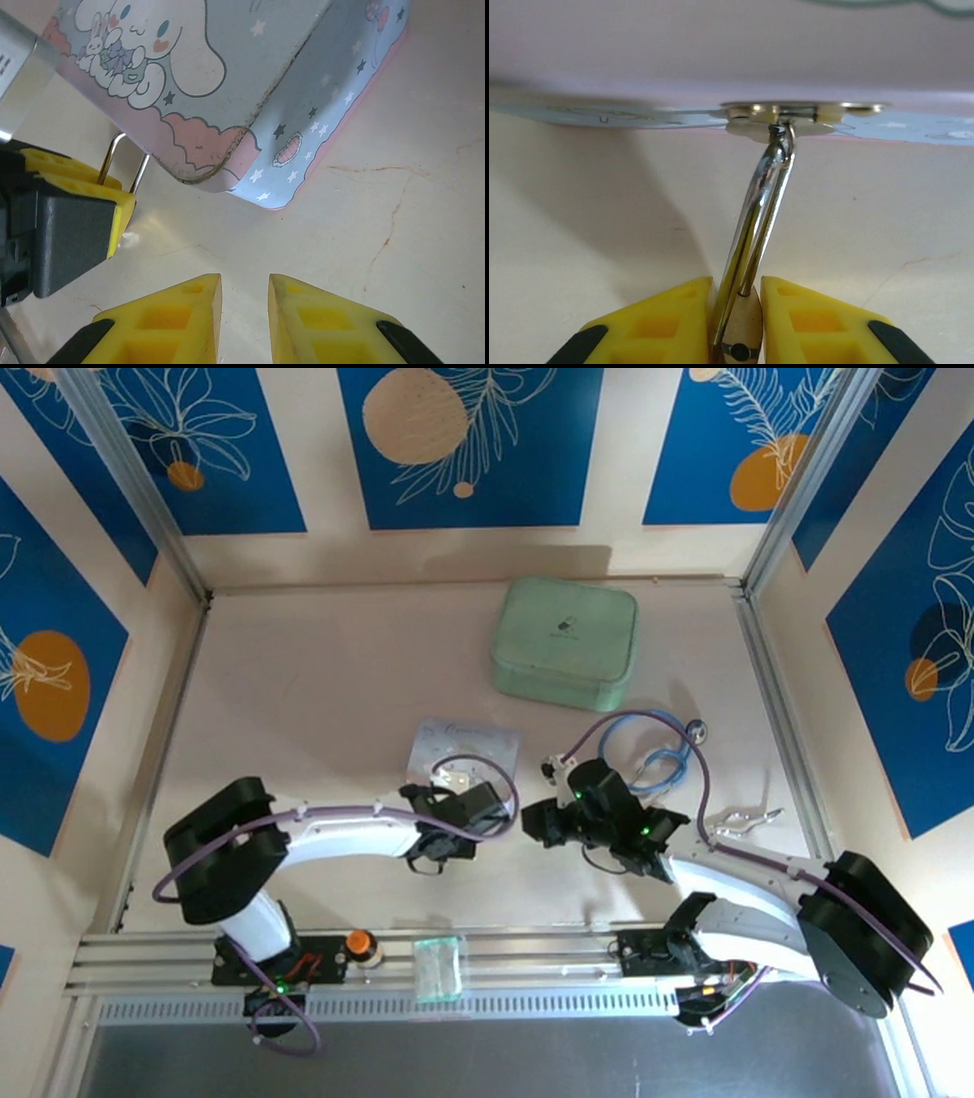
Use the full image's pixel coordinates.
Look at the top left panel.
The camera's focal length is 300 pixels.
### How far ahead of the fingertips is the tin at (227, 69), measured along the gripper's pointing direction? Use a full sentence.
Looking down the gripper's axis, the fingertips are behind the tin at (227, 69) by 4.4 centimeters.

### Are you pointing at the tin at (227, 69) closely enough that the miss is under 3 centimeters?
No.

